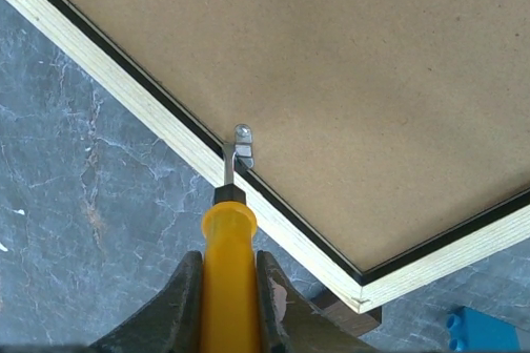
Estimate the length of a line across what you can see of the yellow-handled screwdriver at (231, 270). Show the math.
True size ~ 1.4 cm
Opposite edges: (204, 270), (255, 270)
Size in the image = 255 - 204 = 51 px
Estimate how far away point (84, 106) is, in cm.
23.9
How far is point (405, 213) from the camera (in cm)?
21.4
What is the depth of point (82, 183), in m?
0.272
